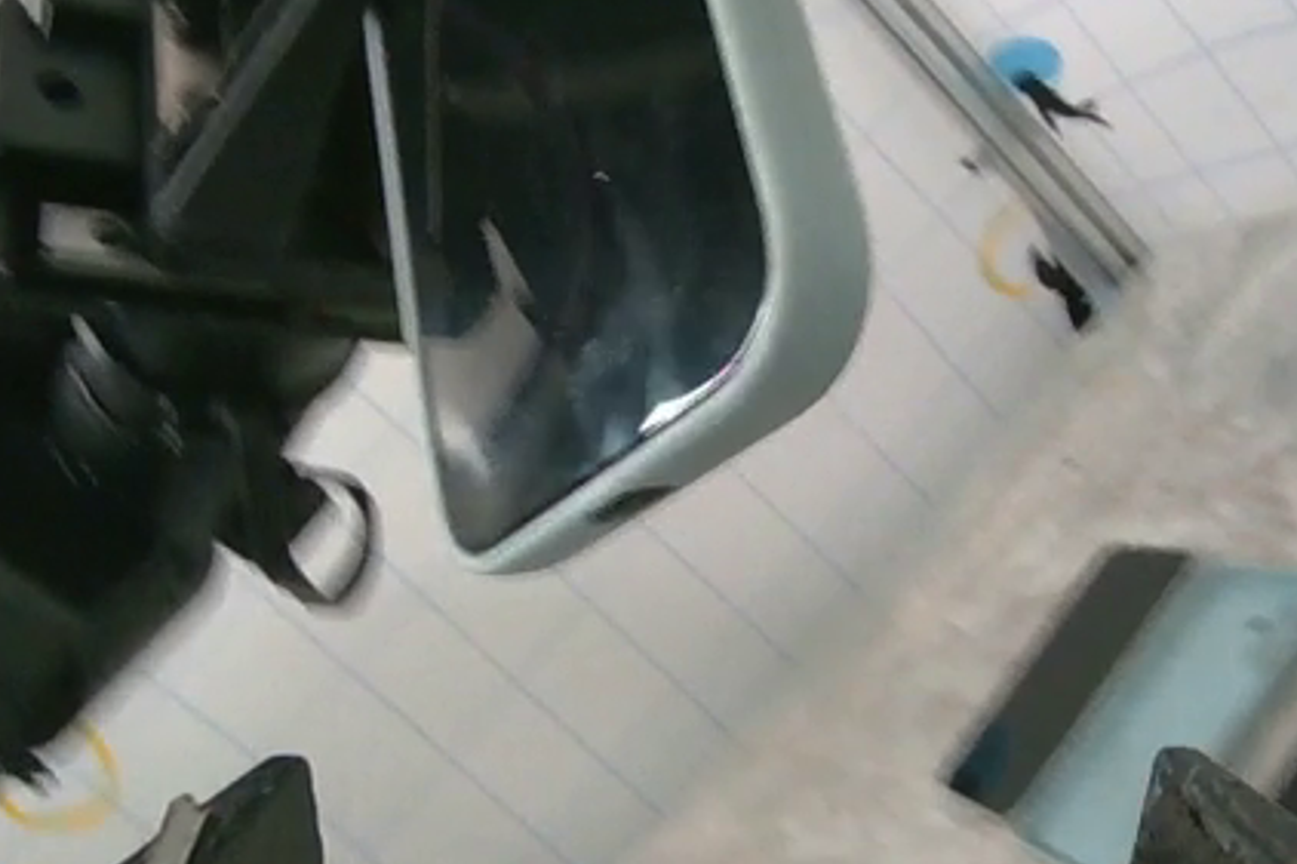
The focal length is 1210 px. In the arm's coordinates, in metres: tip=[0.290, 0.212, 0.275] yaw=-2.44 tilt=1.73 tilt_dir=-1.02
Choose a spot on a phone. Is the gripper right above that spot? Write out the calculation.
Phone: at (588, 161)
Where the gripper would land: below the picture
Offset right in the picture ~ 0.023 m
Offset up in the picture ~ 0.041 m
Picture right, in the arm's axes = (cos(yaw), sin(yaw)) = (cos(-2.44), sin(-2.44)) = (-0.764, -0.645)
Picture up, in the arm's axes = (-sin(yaw), cos(yaw)) = (0.645, -0.764)
Move = offset right * picture right + offset up * picture up = 0.023 * (-0.764, -0.645) + 0.041 * (0.645, -0.764) = (0.009, -0.046) m
New position = tip + move = (0.290, 0.212) + (0.009, -0.046) = (0.299, 0.166) m
Length of the move = sqrt(0.009**2 + (-0.046)**2) = 0.047 m
Lined up (within 0.02 m)? 0.047 >= 0.02, so no
